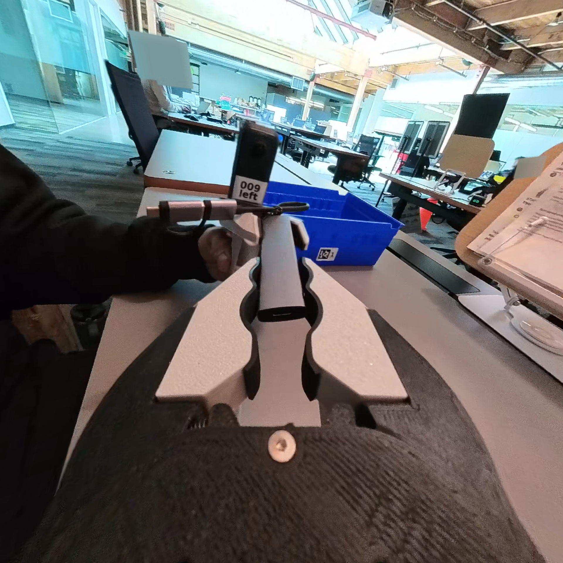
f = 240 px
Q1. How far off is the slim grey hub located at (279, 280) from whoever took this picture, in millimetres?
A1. Around 115 millimetres.

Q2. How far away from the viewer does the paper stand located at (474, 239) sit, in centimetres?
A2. The paper stand located at (474, 239) sits about 40.5 centimetres away.

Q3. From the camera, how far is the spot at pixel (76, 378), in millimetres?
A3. It's 275 millimetres away.

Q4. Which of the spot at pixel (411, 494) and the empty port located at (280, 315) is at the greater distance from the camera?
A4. It would be the empty port located at (280, 315).

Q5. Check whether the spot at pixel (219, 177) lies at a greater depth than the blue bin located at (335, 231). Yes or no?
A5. Yes.

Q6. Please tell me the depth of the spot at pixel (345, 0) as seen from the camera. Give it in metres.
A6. Close to 4.357 metres.

